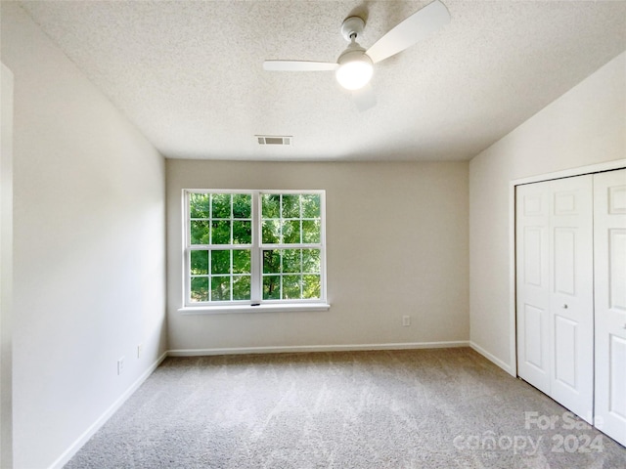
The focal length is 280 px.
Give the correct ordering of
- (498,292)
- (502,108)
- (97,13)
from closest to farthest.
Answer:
(97,13)
(502,108)
(498,292)

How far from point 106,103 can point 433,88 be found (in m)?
2.53

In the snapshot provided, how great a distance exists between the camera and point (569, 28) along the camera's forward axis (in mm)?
1709

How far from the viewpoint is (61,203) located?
170 centimetres

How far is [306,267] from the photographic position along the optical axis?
11.3 ft

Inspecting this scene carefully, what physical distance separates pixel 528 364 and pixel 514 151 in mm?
2030

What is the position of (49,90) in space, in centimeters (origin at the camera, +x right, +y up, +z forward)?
(-154, 84, 162)

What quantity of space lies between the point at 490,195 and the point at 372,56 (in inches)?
90.9

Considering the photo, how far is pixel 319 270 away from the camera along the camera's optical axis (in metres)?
3.45

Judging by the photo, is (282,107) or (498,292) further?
(498,292)

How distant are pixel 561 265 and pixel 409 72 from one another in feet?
6.52

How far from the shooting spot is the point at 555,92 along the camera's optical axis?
2219 millimetres

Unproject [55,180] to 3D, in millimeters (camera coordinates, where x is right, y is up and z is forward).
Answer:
(-1546, 326, 1656)

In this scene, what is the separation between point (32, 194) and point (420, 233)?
3.41m

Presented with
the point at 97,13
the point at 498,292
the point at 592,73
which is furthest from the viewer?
the point at 498,292

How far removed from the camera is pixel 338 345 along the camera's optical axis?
331cm

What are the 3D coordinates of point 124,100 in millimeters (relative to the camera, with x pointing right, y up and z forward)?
(-1487, 1062, 2182)

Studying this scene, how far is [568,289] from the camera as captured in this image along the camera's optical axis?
2.23 meters

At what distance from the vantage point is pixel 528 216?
259 cm

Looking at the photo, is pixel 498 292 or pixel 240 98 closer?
pixel 240 98

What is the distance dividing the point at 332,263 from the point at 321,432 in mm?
1731

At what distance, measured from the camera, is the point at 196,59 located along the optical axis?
1.83 m
